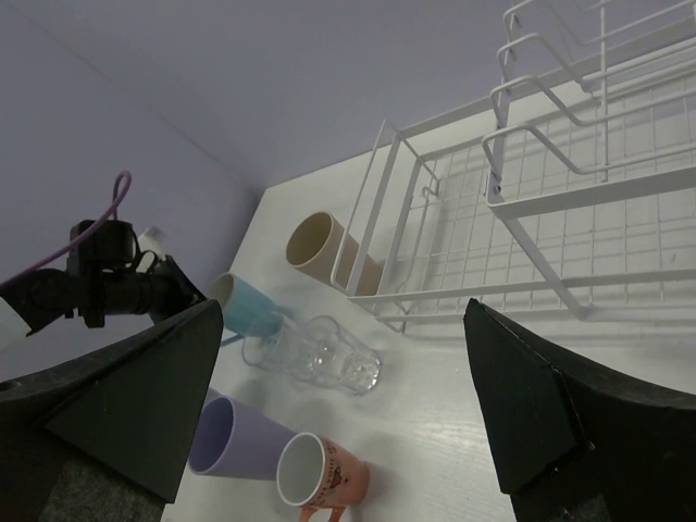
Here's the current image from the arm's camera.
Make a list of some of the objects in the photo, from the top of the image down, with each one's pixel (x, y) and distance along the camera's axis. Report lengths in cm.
1. white wire dish rack: [579, 200]; 21.0 cm
2. beige cup: [312, 248]; 61.0 cm
3. clear glass mug: [321, 352]; 62.0 cm
4. purple cup: [232, 438]; 45.9 cm
5. orange mug: [313, 472]; 46.2 cm

